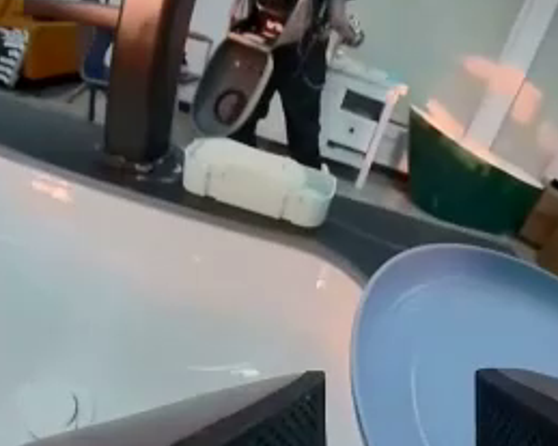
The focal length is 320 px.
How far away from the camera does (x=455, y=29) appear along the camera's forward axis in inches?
82.52

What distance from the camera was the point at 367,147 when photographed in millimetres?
2151

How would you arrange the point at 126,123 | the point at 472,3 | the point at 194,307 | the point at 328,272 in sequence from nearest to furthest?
the point at 194,307
the point at 328,272
the point at 126,123
the point at 472,3

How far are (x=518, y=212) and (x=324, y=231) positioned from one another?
2521 millimetres

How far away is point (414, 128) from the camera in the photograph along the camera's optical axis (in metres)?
2.057

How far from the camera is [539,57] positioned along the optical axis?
197.9 cm

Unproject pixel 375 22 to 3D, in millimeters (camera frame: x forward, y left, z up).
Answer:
(2218, -661, 1575)

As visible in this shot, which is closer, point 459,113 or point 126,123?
point 126,123

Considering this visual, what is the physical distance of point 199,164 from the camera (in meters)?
0.255

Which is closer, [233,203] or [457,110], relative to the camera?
[233,203]

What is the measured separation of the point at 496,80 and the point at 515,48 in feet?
1.086

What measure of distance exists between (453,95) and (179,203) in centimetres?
276.8

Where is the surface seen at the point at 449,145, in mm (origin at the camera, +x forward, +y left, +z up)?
(1862, -1070, 513)

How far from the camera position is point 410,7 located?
2108 millimetres

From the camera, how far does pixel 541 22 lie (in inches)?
71.49

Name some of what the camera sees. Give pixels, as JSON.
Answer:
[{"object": "round pale-blue plate", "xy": [500, 350]}]

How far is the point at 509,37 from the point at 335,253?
296.7cm

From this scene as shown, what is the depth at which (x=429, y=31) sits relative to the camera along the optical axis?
2.154 meters
